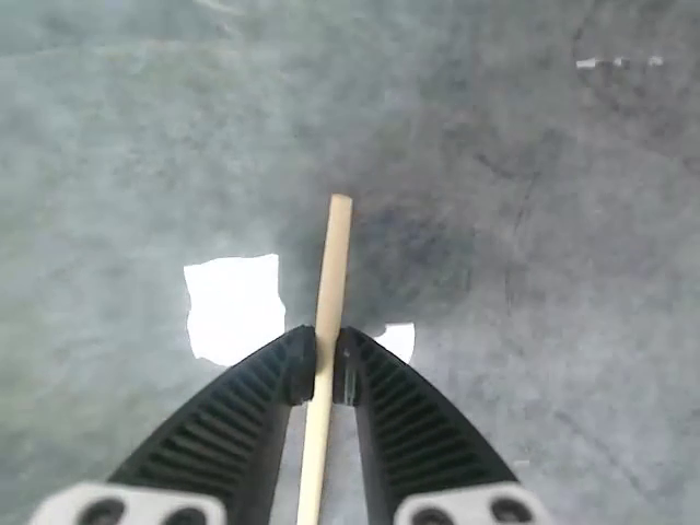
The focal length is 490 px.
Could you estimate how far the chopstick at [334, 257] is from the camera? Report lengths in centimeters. 12 cm
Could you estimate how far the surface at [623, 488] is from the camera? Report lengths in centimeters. 14 cm
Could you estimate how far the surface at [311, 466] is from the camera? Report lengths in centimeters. 14 cm
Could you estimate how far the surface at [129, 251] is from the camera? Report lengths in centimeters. 13 cm
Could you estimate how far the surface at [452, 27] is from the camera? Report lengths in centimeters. 11 cm
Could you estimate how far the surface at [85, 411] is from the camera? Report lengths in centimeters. 15 cm
